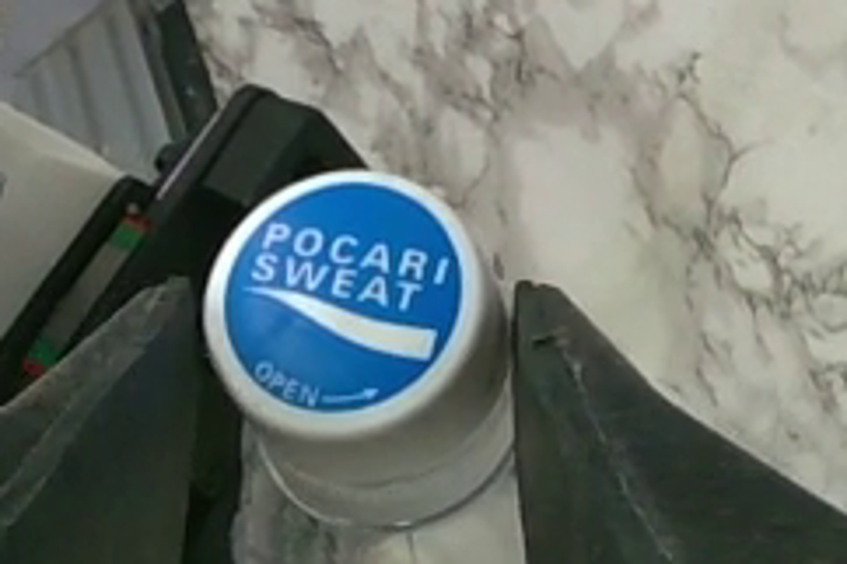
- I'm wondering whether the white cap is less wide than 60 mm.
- yes
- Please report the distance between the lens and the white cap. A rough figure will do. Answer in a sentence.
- From where the picture was taken, the white cap is about 136 mm away.
